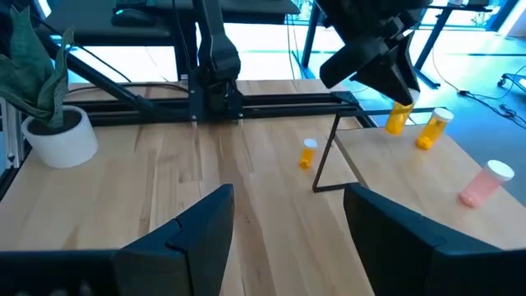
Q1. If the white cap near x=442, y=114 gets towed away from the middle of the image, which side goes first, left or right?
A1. right

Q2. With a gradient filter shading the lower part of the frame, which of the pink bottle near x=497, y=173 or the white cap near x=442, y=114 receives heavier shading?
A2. the pink bottle

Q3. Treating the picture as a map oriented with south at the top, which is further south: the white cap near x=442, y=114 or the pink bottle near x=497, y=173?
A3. the white cap

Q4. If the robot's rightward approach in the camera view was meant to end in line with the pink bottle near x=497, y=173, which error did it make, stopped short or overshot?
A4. stopped short

